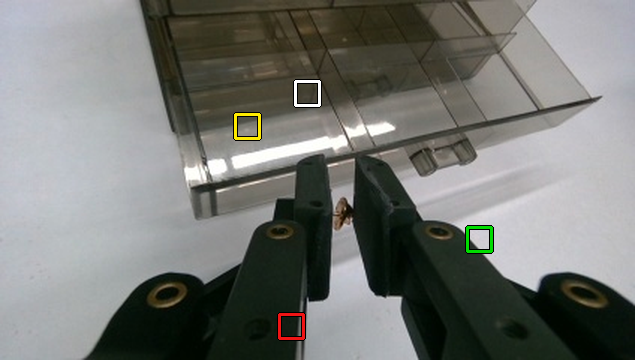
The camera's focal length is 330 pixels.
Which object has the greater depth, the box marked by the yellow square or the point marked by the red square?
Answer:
The box marked by the yellow square.
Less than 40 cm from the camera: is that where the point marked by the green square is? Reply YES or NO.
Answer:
YES.
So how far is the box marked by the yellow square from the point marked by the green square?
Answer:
Roughly 15.7 cm.
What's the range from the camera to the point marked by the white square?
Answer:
Roughly 20.2 cm.
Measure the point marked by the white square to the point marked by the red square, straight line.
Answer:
Roughly 16.9 cm.
